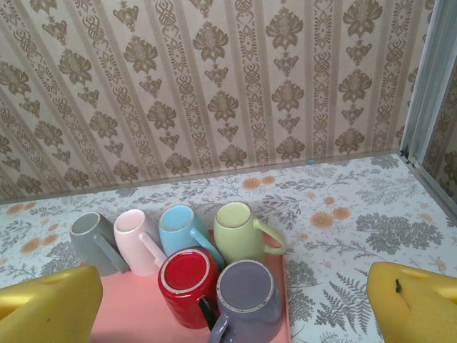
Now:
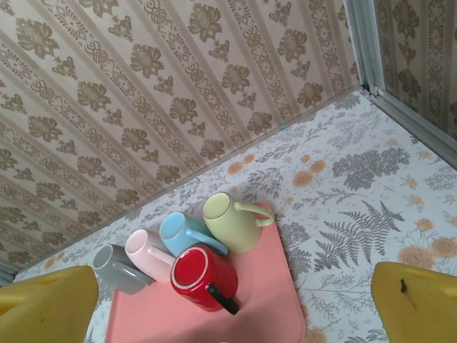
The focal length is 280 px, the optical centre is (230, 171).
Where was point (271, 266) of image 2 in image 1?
hidden
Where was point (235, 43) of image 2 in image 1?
[303, 61]
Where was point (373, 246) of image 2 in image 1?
hidden
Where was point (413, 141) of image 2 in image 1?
[449, 224]
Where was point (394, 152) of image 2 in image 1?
[426, 228]
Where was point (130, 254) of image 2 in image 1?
[117, 232]
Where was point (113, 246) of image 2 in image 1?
[100, 216]
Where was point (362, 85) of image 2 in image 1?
[401, 151]
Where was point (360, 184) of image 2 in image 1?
[384, 248]
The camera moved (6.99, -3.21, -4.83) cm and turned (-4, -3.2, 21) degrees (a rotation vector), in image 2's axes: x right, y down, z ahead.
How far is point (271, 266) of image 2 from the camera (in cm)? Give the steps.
Same point in image 1: hidden, so can't triangulate
Depth by eye ≈ 47.3 cm
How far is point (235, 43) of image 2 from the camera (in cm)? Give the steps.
Same point in image 1: (303, 61)
Lens distortion: small
Corrected for the turn = (303, 61) rotated by (4, 3.2, -21) degrees = (272, 14)
Parallax in x = 272 − 235 = 37 px
Pixels from centre = 272 − 230 = 42 px
Depth = (focal length × move right − pixels from centre × move ahead) / parallax = (280 × 6.99 − 42 × (-4.83)) / 37 = (1957.2 − (-202.86)) / 37 = 2160.06 / 37 = 58.4 cm
